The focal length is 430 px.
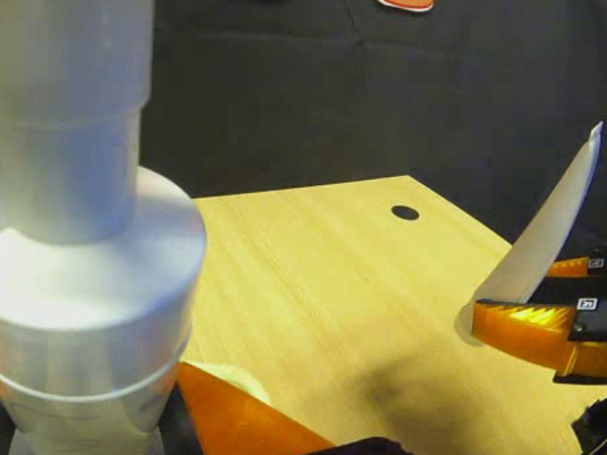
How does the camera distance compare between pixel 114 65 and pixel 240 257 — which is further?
pixel 240 257

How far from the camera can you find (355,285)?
1.975ft

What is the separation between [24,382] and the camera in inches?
2.73

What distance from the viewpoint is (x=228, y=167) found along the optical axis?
698 millimetres

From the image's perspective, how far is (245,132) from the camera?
669mm

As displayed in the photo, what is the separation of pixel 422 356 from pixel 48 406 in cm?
49.5

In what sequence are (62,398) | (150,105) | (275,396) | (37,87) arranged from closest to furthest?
(37,87) < (62,398) < (275,396) < (150,105)

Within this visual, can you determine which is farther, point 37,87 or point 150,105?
point 150,105

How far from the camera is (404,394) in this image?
0.443 meters

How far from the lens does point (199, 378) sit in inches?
5.14

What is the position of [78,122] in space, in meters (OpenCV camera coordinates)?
(-0.032, -0.018, 0.053)

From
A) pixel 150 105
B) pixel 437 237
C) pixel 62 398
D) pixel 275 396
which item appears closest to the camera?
pixel 62 398

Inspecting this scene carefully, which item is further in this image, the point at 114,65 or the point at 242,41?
the point at 242,41

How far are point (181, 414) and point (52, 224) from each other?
0.078m

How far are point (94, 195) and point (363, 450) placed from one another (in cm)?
8.8

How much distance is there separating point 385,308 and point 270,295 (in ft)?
0.529

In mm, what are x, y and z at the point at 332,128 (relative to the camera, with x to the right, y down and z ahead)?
(60, -190, 745)

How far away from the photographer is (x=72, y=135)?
0.177ft

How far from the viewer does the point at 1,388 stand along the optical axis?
0.076 metres

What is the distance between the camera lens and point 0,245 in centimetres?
6.0

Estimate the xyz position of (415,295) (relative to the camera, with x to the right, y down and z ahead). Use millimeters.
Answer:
(174, 109, 605)

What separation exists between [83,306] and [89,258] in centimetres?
1.0

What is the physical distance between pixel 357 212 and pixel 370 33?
35.0cm
